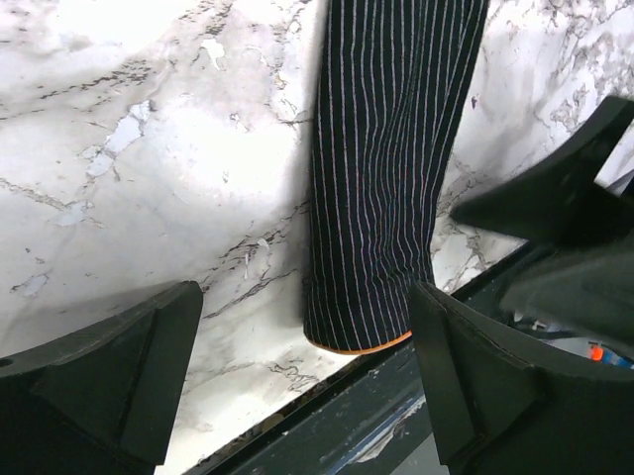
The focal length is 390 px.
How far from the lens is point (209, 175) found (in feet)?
0.474

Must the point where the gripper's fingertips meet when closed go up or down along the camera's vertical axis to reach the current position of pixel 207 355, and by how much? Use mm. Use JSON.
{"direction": "down", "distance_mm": 31}

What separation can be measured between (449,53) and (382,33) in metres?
0.047

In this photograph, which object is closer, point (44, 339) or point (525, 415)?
point (525, 415)

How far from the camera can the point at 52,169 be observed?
113 millimetres

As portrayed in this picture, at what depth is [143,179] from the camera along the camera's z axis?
5.10 inches

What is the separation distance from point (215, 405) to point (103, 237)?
3.81 inches

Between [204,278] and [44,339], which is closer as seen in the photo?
[44,339]

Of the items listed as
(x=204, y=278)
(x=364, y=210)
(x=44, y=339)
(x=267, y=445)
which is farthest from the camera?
(x=267, y=445)

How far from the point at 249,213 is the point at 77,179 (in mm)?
62

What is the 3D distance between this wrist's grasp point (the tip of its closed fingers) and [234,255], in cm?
3.4

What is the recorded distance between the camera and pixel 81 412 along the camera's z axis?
75mm

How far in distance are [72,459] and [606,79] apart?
483 millimetres

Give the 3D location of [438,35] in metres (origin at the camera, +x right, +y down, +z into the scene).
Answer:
(0.057, -0.101, 0.187)

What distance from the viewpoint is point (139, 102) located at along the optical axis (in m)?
0.122

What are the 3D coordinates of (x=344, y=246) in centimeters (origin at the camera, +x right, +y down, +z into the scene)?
(1.1, 0.2, 17.8)

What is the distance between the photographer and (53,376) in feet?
0.221

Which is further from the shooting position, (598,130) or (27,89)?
(598,130)

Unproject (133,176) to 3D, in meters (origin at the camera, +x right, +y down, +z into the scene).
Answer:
(-0.062, -0.022, 0.127)

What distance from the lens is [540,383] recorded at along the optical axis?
0.062 meters

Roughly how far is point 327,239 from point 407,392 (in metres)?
0.184

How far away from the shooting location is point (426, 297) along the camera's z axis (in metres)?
0.126

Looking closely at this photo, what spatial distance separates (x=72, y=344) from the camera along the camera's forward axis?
8.5cm

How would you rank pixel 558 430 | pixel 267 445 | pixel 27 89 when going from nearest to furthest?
1. pixel 558 430
2. pixel 27 89
3. pixel 267 445

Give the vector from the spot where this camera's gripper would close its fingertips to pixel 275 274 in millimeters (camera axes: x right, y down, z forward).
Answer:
(-14, -4, 30)

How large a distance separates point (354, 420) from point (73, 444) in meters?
0.221

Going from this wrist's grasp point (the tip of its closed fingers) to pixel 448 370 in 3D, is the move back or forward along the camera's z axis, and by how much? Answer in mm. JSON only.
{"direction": "back", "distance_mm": 44}
